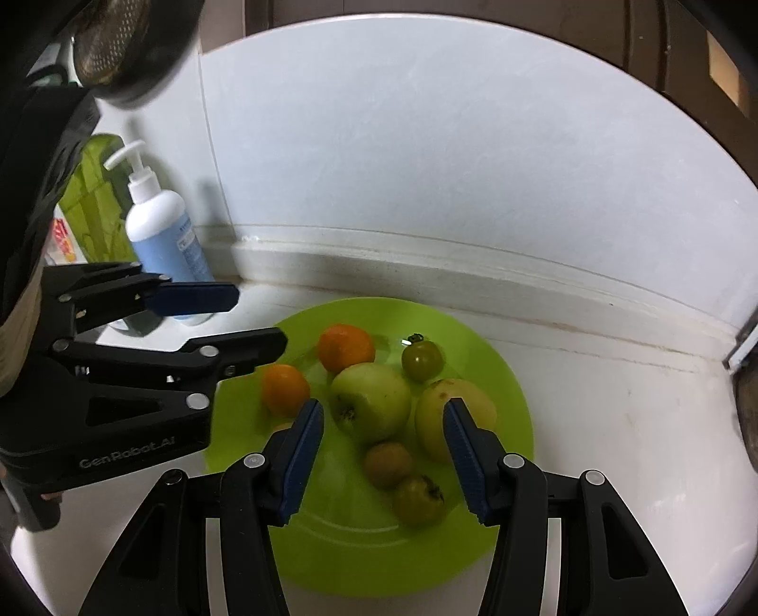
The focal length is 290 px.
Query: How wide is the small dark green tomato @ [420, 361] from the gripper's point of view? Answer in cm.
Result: Approximately 3 cm
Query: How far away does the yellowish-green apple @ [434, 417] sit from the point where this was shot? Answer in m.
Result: Approximately 0.15 m
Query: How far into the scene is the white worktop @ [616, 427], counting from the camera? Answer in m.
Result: Approximately 0.18 m
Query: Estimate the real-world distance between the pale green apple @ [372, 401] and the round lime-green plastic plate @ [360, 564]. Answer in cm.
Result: Approximately 10 cm
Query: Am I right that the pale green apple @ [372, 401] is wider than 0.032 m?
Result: Yes
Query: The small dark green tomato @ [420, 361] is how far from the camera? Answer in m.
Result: Approximately 0.20 m
